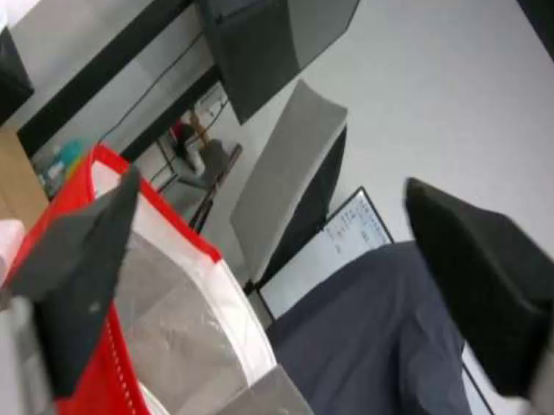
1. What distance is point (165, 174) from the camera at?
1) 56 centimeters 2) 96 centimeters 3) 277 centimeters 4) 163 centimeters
4) 163 centimeters
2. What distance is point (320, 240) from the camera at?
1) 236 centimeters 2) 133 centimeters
1) 236 centimeters
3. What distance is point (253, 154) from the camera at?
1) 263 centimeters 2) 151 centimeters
1) 263 centimeters
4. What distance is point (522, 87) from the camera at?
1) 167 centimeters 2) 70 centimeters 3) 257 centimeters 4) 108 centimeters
3) 257 centimeters
